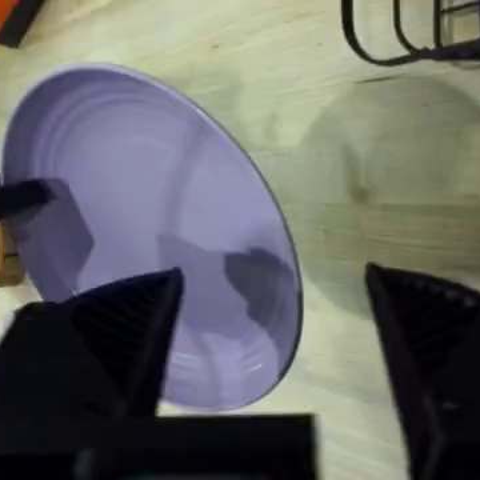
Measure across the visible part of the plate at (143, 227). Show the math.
Physical size ≈ 16.8 cm
Opposite edges: (14, 110), (295, 351)
Apparent size = √((295 - 14)² + (351 - 110)²) = 370 px
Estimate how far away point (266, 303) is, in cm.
21.4
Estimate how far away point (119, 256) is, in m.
0.266
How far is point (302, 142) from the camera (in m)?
0.409
